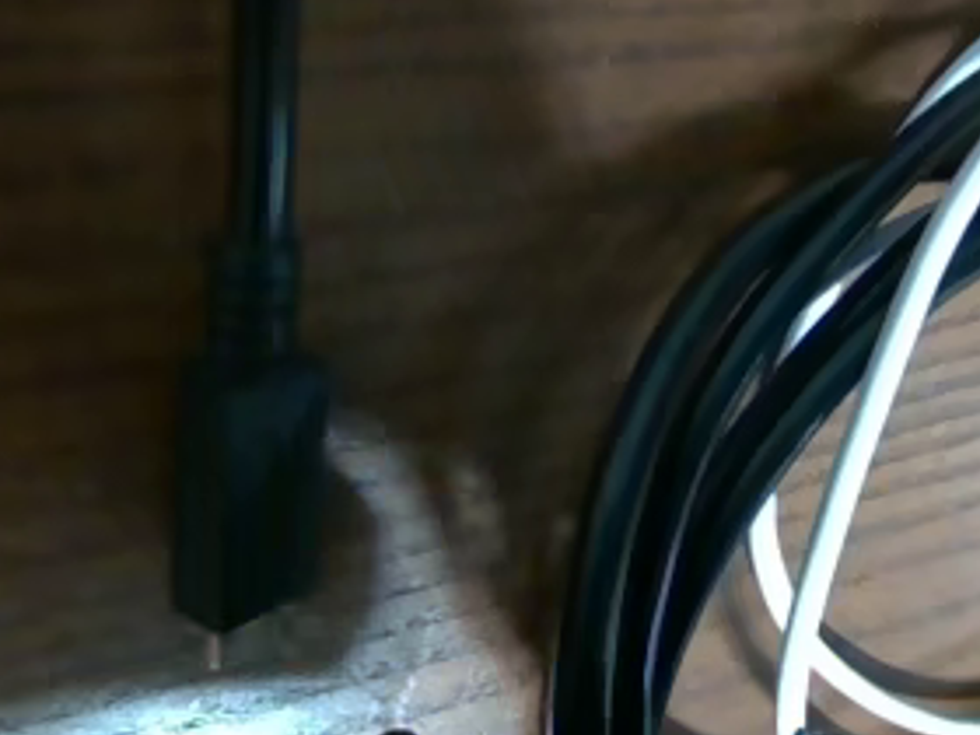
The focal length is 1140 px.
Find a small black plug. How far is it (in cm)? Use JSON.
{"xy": [253, 383], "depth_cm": 8.6}
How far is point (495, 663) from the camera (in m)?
0.114
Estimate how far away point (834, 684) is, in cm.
13.9
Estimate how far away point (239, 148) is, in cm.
8.4
